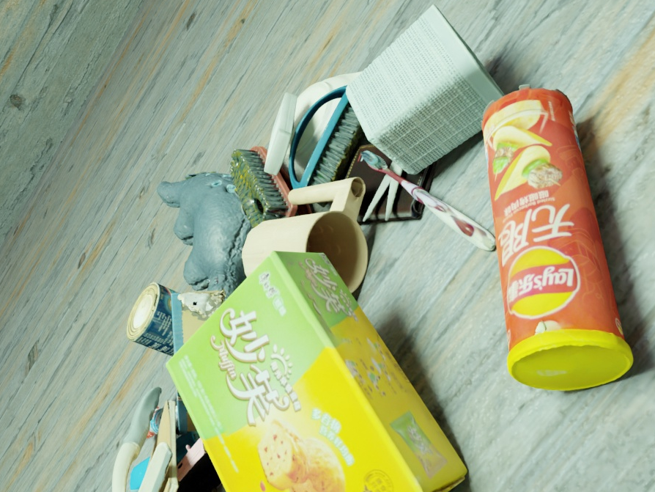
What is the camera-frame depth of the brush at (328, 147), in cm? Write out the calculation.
Edge pixels: (332, 91), (332, 181)
Actual span parallel to the image plane ≈ 10.3 cm
Span in the image = 181 - 91 = 90 px
Focal length ≈ 670 px
Depth = focal length * actual span / span in the image = 670 * 10.3 / 90 = 76.7 cm
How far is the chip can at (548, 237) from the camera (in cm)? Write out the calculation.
Edge pixels: (505, 95), (576, 389)
Actual span parallel to the image plane ≈ 20.9 cm
Span in the image = sqrt((576 - 505)^2 + (389 - 95)^2) = 302 px
Depth = focal length * actual span / span in the image = 670 * 20.9 / 302 = 46.4 cm
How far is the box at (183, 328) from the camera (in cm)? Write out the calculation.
Edge pixels: (189, 292), (193, 431)
Actual span parallel to the image plane ≈ 14.7 cm
Span in the image = sqrt((193 - 189)^2 + (431 - 292)^2) = 139 px
Depth = focal length * actual span / span in the image = 670 * 14.7 / 139 = 70.9 cm
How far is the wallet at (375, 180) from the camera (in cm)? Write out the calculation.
Edge pixels: (345, 176), (433, 176)
Actual span parallel to the image plane ≈ 9.0 cm
Span in the image = 433 - 345 = 88 px
Depth = focal length * actual span / span in the image = 670 * 9.0 / 88 = 68.5 cm
